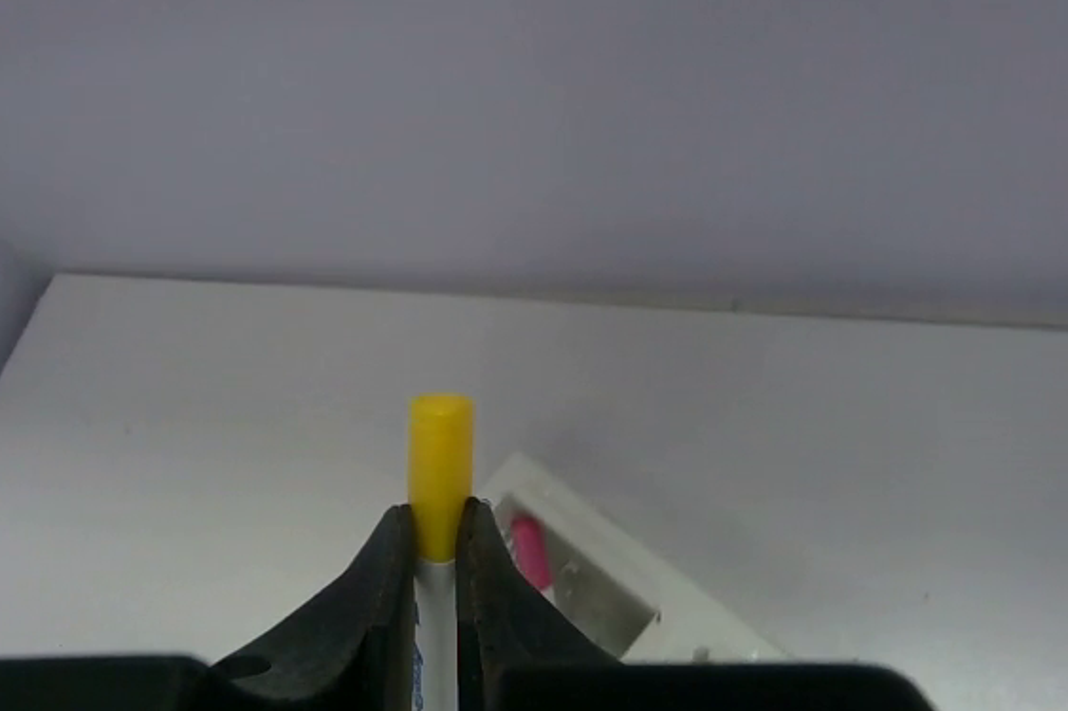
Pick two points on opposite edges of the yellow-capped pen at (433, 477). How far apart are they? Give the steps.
Physical span ≈ 1.2 cm
Edges: (408, 477), (470, 479)
Span in the image = √((470 - 408)² + (479 - 477)²) = 62 px
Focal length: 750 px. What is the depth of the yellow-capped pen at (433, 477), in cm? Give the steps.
Distance = focal length · physical span / span in the image = 750 · 1.2 / 62 = 14.5 cm
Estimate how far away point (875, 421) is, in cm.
38.1
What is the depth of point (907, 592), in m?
0.343
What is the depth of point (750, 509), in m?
0.384
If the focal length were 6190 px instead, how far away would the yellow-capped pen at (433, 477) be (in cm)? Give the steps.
Distance = focal length · physical span / span in the image = 6190 · 1.2 / 62 = 119.8 cm
